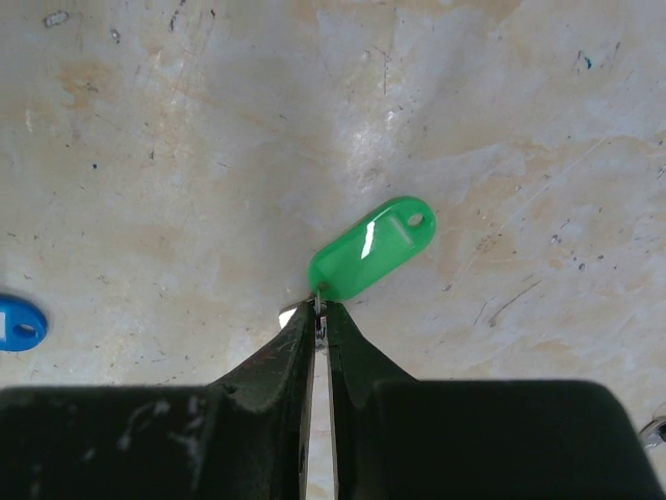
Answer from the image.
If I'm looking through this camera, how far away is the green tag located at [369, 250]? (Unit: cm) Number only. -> 14.0
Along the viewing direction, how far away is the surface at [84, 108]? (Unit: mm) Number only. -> 108
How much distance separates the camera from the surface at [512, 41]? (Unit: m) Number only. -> 0.112
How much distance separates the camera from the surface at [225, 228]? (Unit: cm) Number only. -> 13.2
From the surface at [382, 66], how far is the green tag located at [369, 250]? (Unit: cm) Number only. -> 5.8
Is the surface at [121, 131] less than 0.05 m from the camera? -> no
